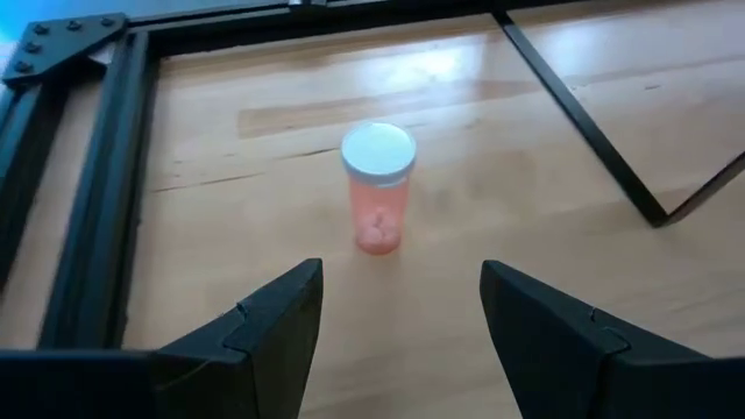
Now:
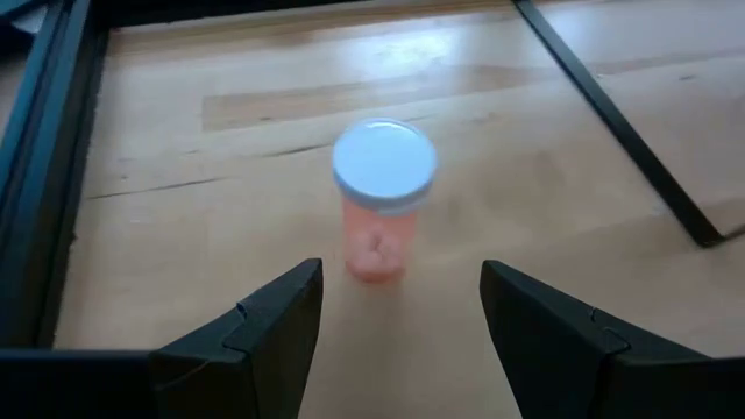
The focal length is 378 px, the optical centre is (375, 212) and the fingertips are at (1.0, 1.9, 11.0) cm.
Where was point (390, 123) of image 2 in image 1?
[387, 124]
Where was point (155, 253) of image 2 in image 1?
[204, 233]
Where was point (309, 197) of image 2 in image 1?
[325, 188]
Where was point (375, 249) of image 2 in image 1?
[376, 226]
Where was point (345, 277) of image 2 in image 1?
[352, 249]
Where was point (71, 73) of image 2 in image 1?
[136, 94]
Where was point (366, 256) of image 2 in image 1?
[369, 231]
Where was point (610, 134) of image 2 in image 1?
[580, 136]
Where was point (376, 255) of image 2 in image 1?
[378, 231]
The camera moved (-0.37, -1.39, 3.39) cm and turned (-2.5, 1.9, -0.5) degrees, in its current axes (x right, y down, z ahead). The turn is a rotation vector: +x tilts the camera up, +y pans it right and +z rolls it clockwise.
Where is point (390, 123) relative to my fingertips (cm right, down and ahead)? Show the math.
Same point in image 1: (387, 124)
Lens distortion: small
Without the rotation = (387, 124) rotated by (2.5, -1.9, 0.5) degrees = (375, 107)
Shift in y = 107 - 123 = -16 px
Pixels from centre = 107 - 212 = -105 px
Depth = (focal length × move down - pixels from centre × move ahead) / shift = (378 × (-1.39) - (-105) × 3.39) / (-16) = (-525.42 - (-355.95)) / (-16) = -169.47 / (-16) = 10.6 cm
Right of the camera = (x - centre x) × depth / focal length = (390 - 375) × 10.6 / 378 = 0.4 cm
Down from the camera = (y - centre y) × depth / focal length = (123 - 212) × 10.6 / 378 = -2.5 cm
From the fingertips = (right, down, depth) - fingertips = (0.4, -2.5, 10.6) - (1.0, 1.9, 11.0) = (-0.6, -4.4, -0.4) cm
Would closing now pinch that exact spot? no
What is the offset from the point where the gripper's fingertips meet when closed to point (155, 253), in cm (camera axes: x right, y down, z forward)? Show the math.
Same point in image 1: (204, 233)
Lens distortion: small
Without the rotation = (204, 233) rotated by (2.5, -1.9, 0.5) degrees = (189, 215)
Shift in y = 215 - 253 = -38 px
Pixels from centre = 215 - 212 = 3 px
Depth = (focal length × move down - pixels from centre × move ahead) / shift = (378 × (-1.39) - 3 × 3.39) / (-38) = (-525.42 - 10.17) / (-38) = -535.59 / (-38) = 14.1 cm
Right of the camera = (x - centre x) × depth / focal length = (155 - 375) × 14.1 / 378 = -8.2 cm
Down from the camera = (y - centre y) × depth / focal length = (253 - 212) × 14.1 / 378 = 1.5 cm
From the fingertips = (right, down, depth) - fingertips = (-8.2, 1.5, 14.1) - (1.0, 1.9, 11.0) = (-9.2, -0.4, 3.1) cm
Would closing now pinch that exact spot? no
